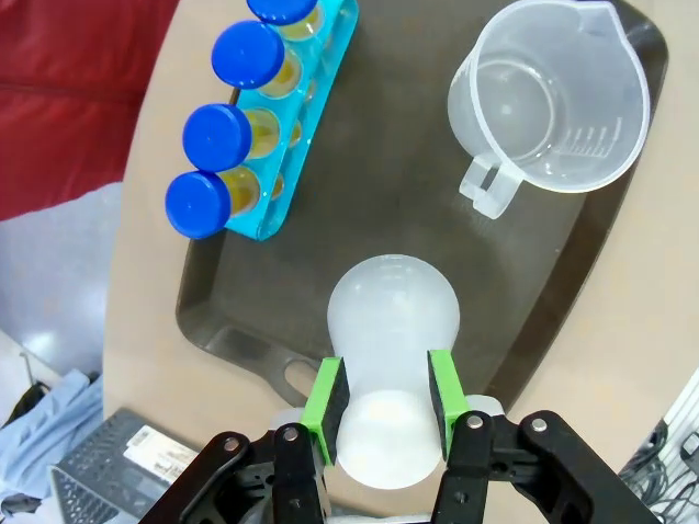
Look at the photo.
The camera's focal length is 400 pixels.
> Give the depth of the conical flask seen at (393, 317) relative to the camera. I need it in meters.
0.189 m
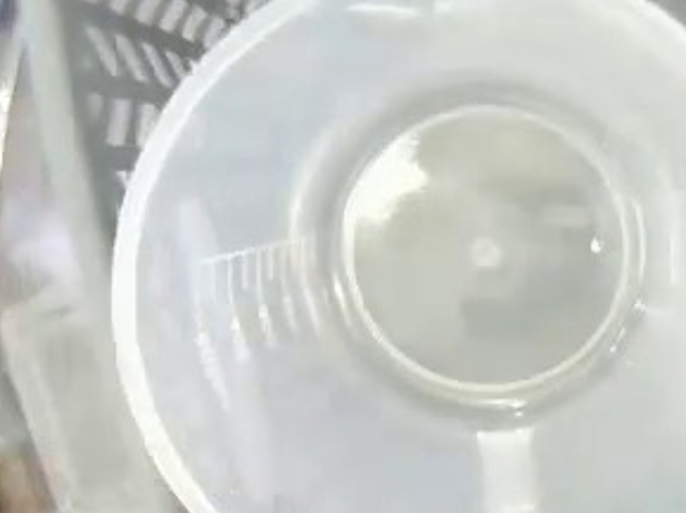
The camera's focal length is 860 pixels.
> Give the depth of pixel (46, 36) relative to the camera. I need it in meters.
0.178 m
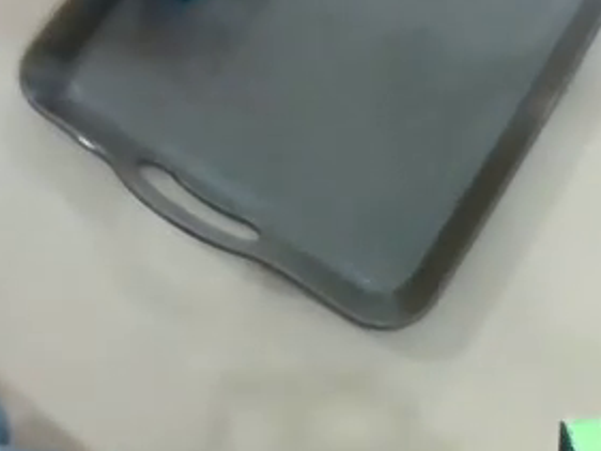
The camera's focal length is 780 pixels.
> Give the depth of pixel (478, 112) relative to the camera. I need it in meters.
0.458 m
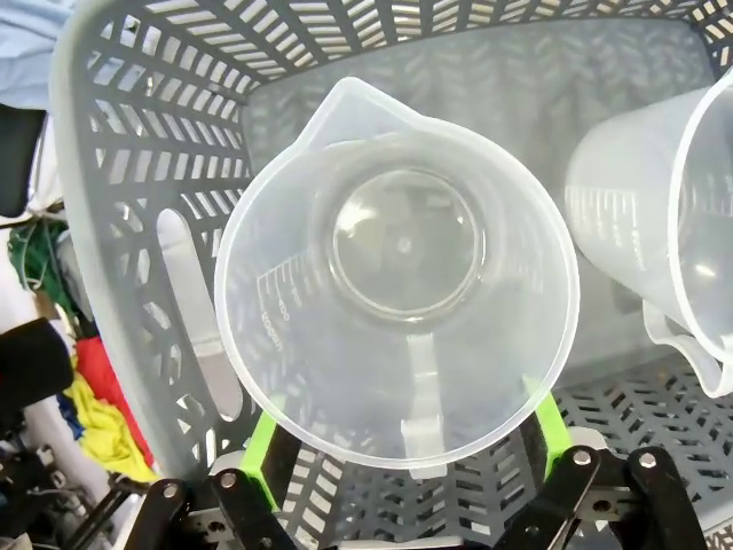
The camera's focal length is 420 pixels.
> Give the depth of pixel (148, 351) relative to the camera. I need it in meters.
0.116 m
